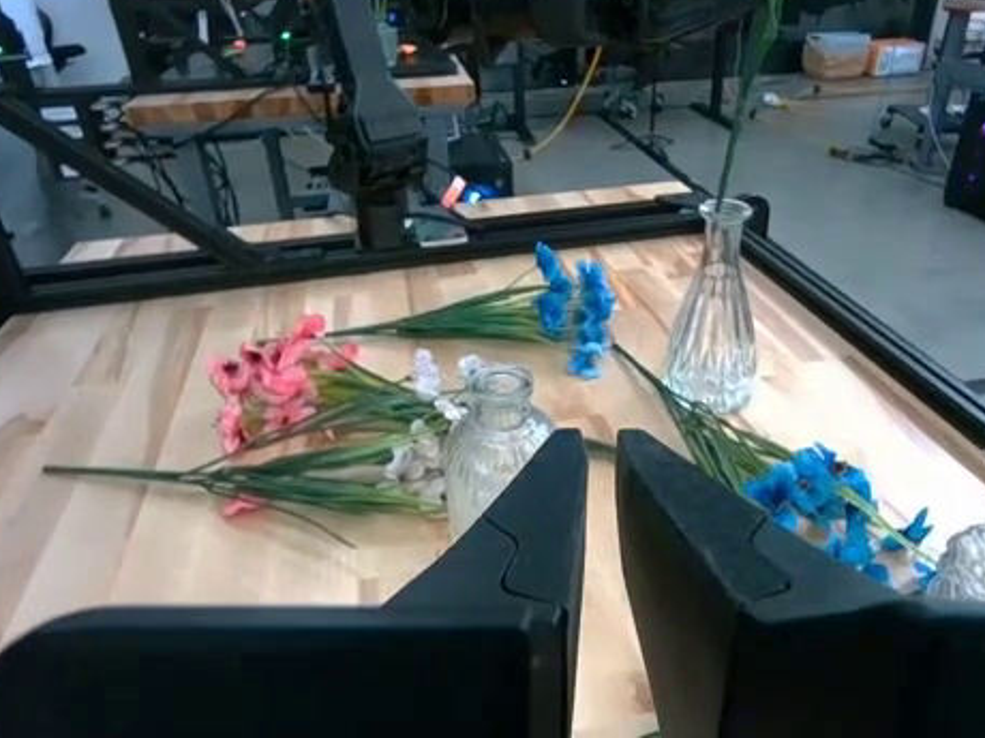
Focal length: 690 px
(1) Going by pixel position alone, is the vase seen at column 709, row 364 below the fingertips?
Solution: No.
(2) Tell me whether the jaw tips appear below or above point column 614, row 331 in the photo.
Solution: In the photo, the jaw tips are below point column 614, row 331.
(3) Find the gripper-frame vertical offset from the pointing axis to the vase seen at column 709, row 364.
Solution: For the arm to point straight at the vase seen at column 709, row 364, its up/down shift in the gripper's frame is 10.7 centimetres down.
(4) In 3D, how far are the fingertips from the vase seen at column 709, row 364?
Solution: The gap between the jaw tips and the vase seen at column 709, row 364 is about 33.9 centimetres.
